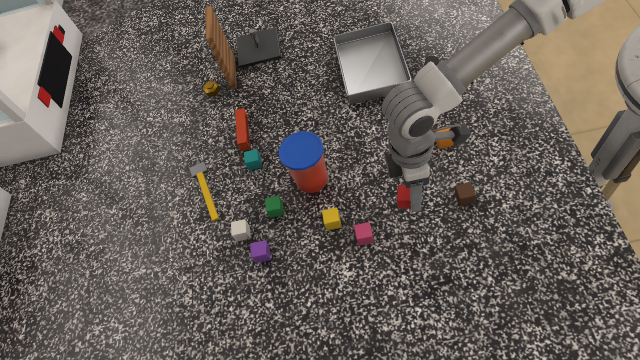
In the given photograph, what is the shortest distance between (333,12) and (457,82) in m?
0.836

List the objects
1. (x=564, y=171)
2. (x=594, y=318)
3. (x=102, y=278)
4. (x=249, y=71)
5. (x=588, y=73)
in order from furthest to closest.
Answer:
(x=588, y=73) → (x=249, y=71) → (x=102, y=278) → (x=564, y=171) → (x=594, y=318)

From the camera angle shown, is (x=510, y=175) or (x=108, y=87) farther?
(x=108, y=87)

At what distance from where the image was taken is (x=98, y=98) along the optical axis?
4.555ft

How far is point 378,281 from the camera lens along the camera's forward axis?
0.954 metres

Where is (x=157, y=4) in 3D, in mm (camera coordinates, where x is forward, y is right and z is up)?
(1573, -528, 570)

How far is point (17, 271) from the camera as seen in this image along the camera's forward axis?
1.127 metres

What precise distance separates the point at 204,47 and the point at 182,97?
190 millimetres

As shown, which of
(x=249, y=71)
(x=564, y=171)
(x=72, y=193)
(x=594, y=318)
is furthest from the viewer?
(x=249, y=71)

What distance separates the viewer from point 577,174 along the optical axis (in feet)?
3.259

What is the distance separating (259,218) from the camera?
3.543ft

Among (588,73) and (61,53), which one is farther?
(588,73)

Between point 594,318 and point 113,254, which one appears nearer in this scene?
point 594,318

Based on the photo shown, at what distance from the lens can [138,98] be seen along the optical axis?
1.357 m

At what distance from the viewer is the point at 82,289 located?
106.9cm

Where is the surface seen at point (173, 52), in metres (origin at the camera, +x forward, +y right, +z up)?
(1.433, -0.433, 0.377)

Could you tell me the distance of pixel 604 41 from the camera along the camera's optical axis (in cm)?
223.8

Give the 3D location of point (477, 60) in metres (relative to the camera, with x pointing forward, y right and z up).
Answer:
(0.640, 0.208, 0.158)

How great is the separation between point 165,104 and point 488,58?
0.942m

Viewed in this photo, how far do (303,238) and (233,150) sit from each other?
1.022 feet

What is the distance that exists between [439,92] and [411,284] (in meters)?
0.433

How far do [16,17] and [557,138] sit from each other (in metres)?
1.513

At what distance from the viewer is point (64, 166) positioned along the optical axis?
50.15 inches
